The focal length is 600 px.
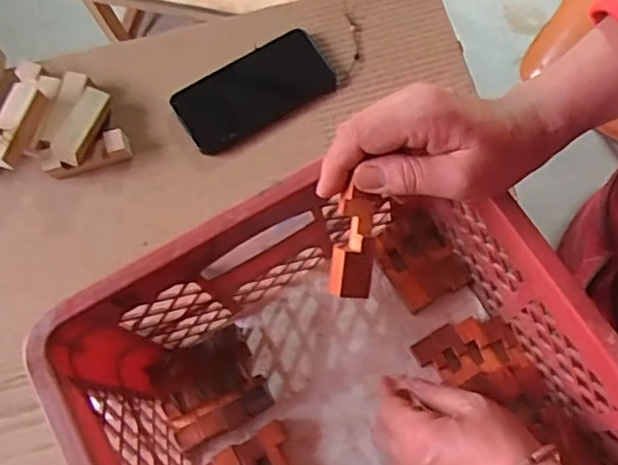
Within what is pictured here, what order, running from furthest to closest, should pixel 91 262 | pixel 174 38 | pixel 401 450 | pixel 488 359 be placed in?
pixel 174 38 → pixel 91 262 → pixel 488 359 → pixel 401 450

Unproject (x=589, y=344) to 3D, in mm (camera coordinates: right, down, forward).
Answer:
(182, 73, 370)

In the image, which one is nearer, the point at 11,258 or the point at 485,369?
the point at 485,369

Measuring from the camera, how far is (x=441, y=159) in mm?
351

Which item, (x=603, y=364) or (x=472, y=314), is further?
(x=472, y=314)

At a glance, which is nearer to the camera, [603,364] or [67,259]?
[603,364]

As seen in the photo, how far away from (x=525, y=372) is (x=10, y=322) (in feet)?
1.56

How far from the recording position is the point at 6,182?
0.65 meters

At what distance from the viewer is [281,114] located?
64.2cm

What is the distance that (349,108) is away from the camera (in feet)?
2.11

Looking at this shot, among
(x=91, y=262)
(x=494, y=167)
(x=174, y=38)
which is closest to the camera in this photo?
(x=494, y=167)

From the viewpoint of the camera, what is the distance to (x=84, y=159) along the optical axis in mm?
636

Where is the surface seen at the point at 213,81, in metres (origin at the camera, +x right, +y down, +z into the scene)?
(-0.097, -0.157, 0.659)

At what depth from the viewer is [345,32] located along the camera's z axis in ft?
2.19

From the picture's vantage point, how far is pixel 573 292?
36.7cm

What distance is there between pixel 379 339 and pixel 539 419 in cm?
15.6

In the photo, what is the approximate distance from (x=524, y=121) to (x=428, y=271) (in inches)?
8.45

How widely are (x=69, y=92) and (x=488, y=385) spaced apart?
49.7 centimetres

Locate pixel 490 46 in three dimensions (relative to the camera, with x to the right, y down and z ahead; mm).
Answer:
(483, -491, 1577)

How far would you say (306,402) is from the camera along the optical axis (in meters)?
0.53

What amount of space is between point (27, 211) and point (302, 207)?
1.085 ft

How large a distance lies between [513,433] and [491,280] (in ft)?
0.48

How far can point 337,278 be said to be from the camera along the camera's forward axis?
37.5 cm
